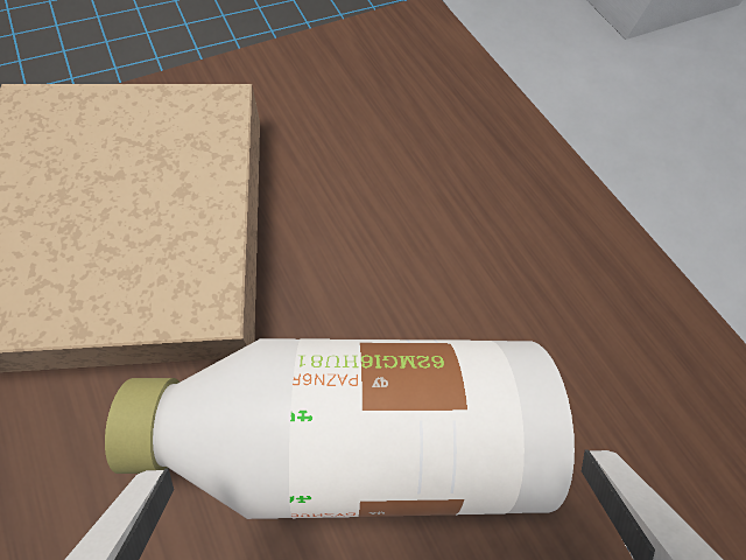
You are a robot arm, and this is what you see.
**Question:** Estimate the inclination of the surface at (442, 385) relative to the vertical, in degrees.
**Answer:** 76

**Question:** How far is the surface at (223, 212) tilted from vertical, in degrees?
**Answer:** 90

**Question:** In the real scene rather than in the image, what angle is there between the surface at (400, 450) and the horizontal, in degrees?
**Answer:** 22

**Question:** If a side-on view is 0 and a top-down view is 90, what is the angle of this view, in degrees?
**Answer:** 65

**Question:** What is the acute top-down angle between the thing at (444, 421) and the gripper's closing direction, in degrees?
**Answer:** 1

